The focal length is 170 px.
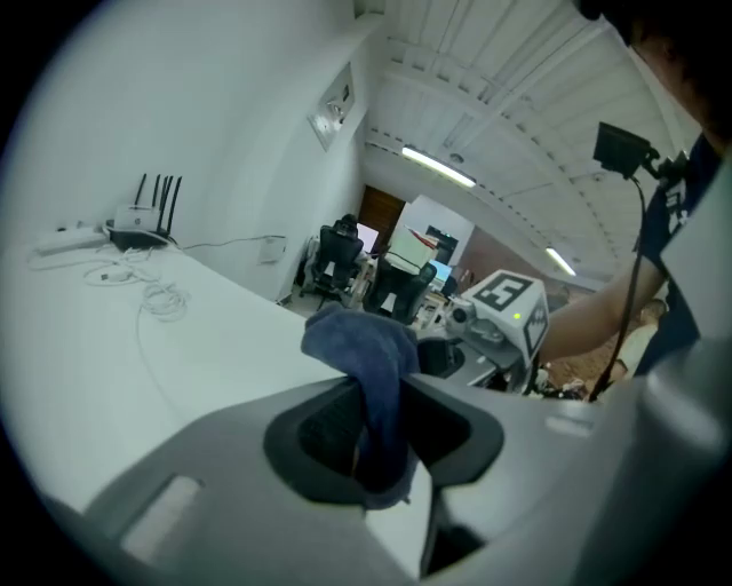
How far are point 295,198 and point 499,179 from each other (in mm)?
2999

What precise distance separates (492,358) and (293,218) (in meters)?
1.478

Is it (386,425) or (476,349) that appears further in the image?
(476,349)

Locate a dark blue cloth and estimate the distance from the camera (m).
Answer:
(370, 357), 0.099 m

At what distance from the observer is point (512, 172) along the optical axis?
178.1cm

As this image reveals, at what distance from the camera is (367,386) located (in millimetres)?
95

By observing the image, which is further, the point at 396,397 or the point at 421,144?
the point at 421,144

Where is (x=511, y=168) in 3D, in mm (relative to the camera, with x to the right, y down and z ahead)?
(1956, -1729, 1732)

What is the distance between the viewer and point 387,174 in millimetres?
3323

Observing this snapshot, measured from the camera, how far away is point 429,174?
2834 millimetres

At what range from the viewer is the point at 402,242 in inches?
49.37

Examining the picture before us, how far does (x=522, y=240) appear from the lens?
10.635 feet

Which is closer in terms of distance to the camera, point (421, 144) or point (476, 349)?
point (476, 349)

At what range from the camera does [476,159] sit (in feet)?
6.531

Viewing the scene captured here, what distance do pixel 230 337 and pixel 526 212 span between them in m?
4.178

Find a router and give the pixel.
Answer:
(142, 218)

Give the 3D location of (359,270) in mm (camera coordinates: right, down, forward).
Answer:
(-175, -261, 2205)

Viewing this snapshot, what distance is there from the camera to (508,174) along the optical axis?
1890 millimetres

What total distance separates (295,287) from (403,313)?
1.520 m
